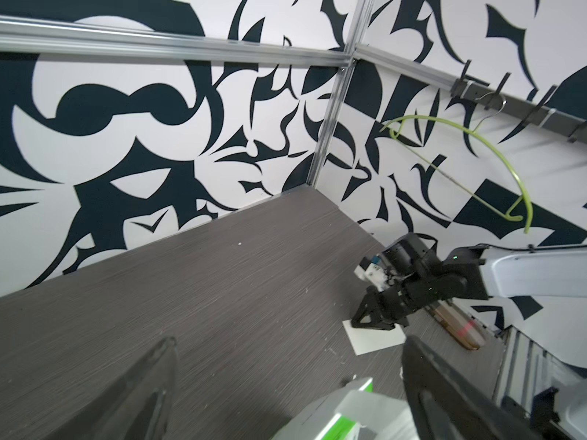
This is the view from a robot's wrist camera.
Find the distance between the spot at (358, 56) and the camera. Answer in cm.
Answer:
approx. 72.5 cm
Please determine how far apart the spot at (574, 30) and the spot at (334, 173) are. Answer in cm.
Answer:
approx. 62.0 cm
Check whether the distance from the camera to the spot at (234, 164) exceeds 100 cm. True or false?
Answer:
false
How far off is the spot at (334, 173) from whoever took this picture (cm)?
Answer:
approx. 93.4 cm
Estimate the distance from the camera to the spot at (357, 240). Answer in cm.
Answer:
approx. 79.3 cm
From this vantage point, how far off is the spot at (315, 182) (cm)?
Answer:
approx. 99.7 cm
So how far away from us is the spot at (574, 30) in this picture (cm)?
Answer:
approx. 45.4 cm
